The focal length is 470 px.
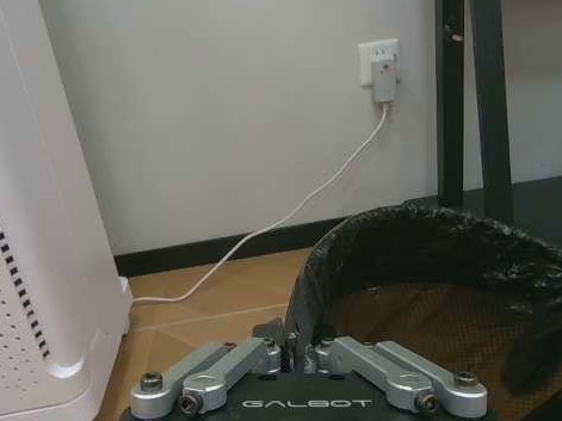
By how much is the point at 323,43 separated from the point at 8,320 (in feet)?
2.53

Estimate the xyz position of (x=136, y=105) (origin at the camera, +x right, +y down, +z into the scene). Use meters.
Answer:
(-0.303, -0.219, 0.983)

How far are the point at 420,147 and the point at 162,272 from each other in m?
0.66

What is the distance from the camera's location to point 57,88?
683mm

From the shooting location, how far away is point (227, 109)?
1.01 metres

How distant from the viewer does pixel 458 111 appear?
3.072 feet

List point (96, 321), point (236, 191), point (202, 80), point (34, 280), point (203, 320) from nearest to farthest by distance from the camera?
point (34, 280)
point (96, 321)
point (203, 320)
point (202, 80)
point (236, 191)

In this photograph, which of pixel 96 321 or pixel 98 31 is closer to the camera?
pixel 96 321

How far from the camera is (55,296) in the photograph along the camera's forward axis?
1.797ft

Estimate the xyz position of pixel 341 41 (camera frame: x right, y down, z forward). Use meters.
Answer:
(0.126, -0.350, 0.986)

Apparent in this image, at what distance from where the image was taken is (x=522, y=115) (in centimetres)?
108.4

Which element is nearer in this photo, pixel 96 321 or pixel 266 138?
pixel 96 321

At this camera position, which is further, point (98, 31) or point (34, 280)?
point (98, 31)

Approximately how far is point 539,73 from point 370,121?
0.39m

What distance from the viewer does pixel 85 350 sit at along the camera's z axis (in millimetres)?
602

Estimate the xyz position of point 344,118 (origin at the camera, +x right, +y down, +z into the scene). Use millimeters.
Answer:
(138, -200, 1041)

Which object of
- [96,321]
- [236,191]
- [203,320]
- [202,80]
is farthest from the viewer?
[236,191]

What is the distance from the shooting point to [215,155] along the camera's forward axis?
1038mm

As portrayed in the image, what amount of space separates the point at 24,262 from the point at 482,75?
0.71m

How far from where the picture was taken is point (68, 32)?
36.26 inches

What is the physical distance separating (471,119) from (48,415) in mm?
995

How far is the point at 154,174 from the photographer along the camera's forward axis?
1037 mm

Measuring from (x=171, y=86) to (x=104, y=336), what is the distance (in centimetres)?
53.5
